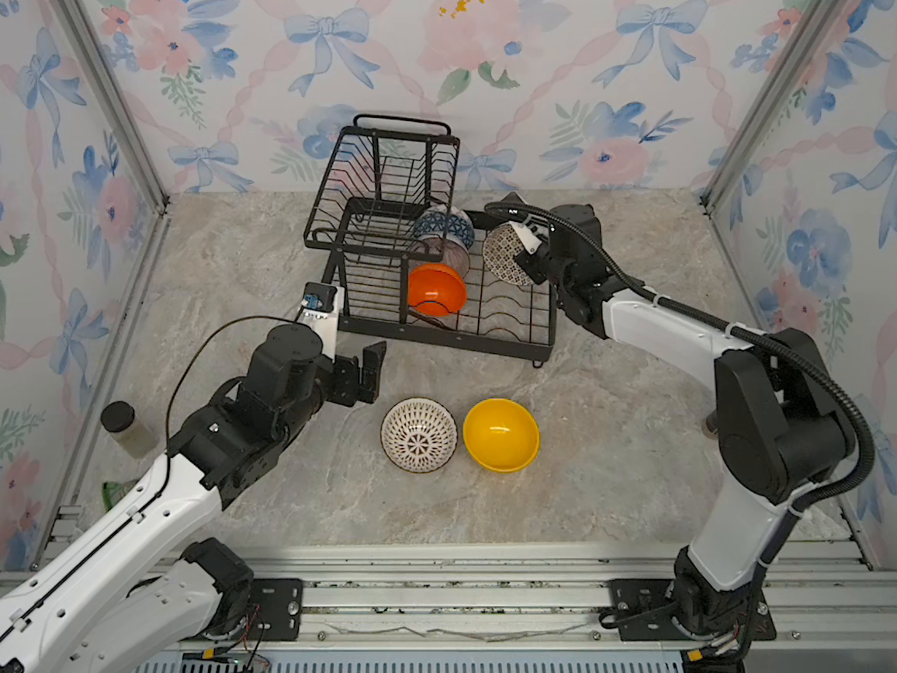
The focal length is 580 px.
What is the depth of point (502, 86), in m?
1.067
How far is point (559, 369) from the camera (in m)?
0.983
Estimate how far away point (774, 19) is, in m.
0.969
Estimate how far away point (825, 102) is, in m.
0.953
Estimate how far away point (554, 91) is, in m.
1.076
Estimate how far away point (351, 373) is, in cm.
67.1
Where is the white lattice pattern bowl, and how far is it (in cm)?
(418, 431), 89.6 cm
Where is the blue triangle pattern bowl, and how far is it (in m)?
(447, 220), 1.112 m
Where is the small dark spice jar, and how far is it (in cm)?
(117, 416), 82.3 cm
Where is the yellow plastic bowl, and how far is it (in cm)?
(501, 435), 86.9 cm
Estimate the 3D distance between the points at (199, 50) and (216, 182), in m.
0.309
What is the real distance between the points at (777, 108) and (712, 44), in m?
0.183
